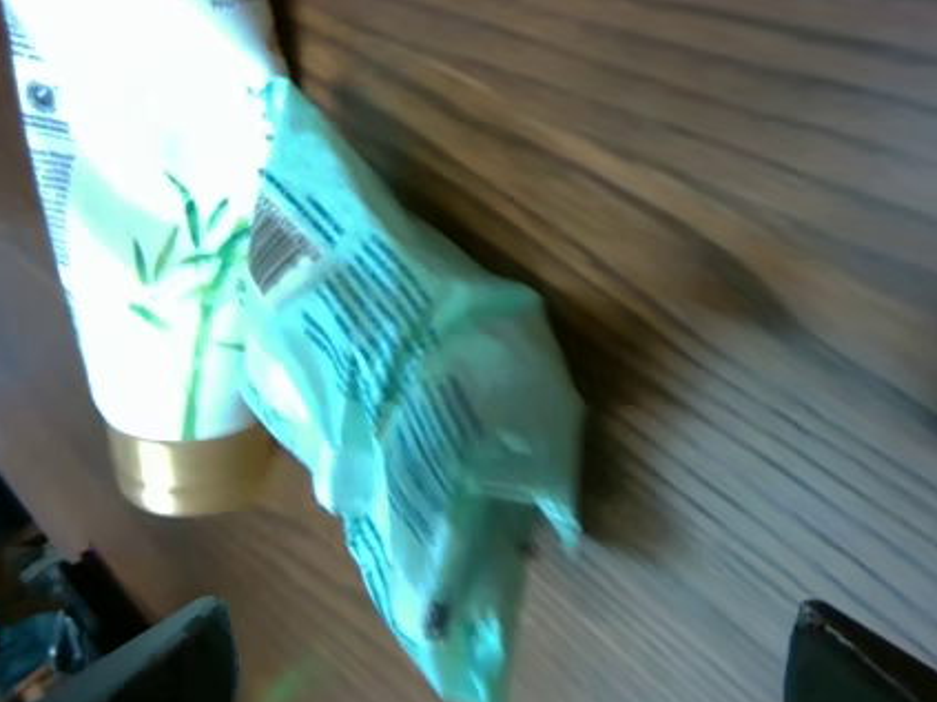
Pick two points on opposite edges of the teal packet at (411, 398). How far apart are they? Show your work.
Actual size ≈ 5.2 cm
Edges: (305, 465), (543, 316)
Size in pixels = sqrt((543 - 305)^2 + (465 - 316)^2) = 281 px
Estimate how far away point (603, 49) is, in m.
0.121
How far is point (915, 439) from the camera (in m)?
0.109
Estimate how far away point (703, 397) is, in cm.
13.0
